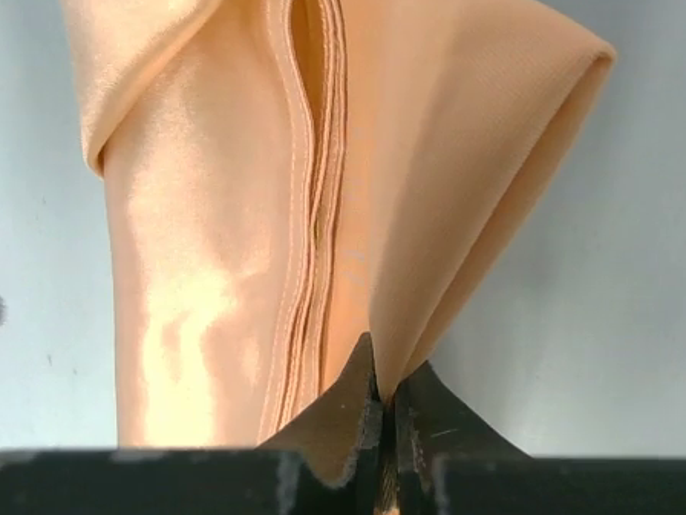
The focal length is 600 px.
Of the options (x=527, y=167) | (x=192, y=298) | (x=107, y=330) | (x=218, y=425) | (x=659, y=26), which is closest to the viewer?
(x=527, y=167)

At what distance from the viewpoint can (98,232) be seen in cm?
23.2

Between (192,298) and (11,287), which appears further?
(11,287)

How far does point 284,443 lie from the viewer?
8.2 centimetres

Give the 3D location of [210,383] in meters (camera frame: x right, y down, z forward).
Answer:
(-0.044, 0.043, 0.205)

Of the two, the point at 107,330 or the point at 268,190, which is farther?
the point at 107,330

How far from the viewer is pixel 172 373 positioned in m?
0.213

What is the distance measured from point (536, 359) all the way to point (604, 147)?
0.062m

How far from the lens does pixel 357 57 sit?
129 mm

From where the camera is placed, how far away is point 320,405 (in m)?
0.097

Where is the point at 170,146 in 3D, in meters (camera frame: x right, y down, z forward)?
(-0.048, -0.031, 0.175)

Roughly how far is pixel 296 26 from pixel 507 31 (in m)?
0.071

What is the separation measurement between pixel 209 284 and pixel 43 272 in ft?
0.358

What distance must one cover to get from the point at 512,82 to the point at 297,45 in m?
0.075

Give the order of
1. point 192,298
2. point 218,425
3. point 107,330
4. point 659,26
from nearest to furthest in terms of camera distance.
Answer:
point 659,26 < point 192,298 < point 218,425 < point 107,330

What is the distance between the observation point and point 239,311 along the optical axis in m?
0.183

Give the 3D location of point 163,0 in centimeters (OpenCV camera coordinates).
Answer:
(-4.4, -6.3, 15.2)

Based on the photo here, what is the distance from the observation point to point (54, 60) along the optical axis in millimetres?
213

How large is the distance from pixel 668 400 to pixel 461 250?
0.316 ft

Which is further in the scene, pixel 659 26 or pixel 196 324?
pixel 196 324

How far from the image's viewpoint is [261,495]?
0.033 metres

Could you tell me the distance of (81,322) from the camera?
25.7 cm

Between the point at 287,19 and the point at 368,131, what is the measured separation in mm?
33
